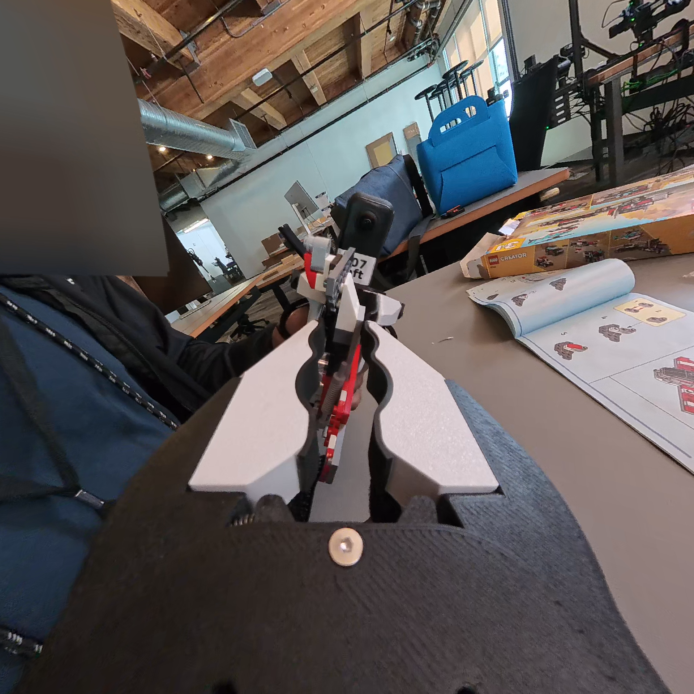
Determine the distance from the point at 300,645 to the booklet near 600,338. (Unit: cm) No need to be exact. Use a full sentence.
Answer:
A straight line from the point at 300,645 to the booklet near 600,338 would be 36 cm long.
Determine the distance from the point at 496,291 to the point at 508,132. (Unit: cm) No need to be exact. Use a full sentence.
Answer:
A straight line from the point at 496,291 to the point at 508,132 would be 89 cm long.
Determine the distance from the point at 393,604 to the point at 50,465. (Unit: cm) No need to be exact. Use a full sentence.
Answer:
A straight line from the point at 393,604 to the point at 50,465 would be 22 cm long.
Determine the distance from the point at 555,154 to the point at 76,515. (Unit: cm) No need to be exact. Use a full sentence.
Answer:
A straight line from the point at 555,154 to the point at 76,515 would be 496 cm long.
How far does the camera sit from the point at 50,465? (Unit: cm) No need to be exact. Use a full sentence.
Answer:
The camera's distance to the point at 50,465 comes out to 17 cm.
